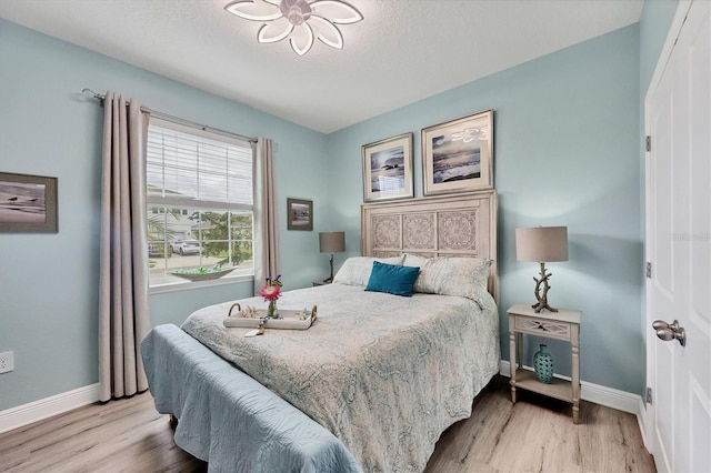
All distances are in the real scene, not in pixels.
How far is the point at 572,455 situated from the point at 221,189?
3576 mm

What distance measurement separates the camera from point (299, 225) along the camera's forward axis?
395 cm

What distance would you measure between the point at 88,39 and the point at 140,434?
9.37ft

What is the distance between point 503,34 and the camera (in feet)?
7.32

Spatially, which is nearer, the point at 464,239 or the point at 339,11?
the point at 339,11

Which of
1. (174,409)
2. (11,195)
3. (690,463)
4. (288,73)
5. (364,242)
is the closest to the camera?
(690,463)

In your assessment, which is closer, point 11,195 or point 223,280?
point 11,195

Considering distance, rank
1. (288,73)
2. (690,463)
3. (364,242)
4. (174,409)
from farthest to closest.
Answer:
1. (364,242)
2. (288,73)
3. (174,409)
4. (690,463)

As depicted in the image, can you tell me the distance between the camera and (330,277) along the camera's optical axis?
13.4ft

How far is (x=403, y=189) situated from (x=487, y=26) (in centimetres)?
167

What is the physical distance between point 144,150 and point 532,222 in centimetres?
342

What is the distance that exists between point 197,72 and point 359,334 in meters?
2.72

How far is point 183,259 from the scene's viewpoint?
300cm

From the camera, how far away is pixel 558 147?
8.01 ft

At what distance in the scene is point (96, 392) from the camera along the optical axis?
7.80ft

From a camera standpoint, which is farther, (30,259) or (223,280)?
(223,280)

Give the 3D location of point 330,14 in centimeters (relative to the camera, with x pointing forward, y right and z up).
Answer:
(200, -17, 148)

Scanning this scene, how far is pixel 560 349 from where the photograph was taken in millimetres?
2412

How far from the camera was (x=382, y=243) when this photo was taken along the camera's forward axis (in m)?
3.58

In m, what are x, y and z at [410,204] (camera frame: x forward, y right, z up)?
(3.32, 0.61, 0.35)

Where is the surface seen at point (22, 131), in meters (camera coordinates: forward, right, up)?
(2.10, -2.34, 0.74)

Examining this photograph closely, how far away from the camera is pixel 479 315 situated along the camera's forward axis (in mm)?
2301

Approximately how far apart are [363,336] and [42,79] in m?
2.93
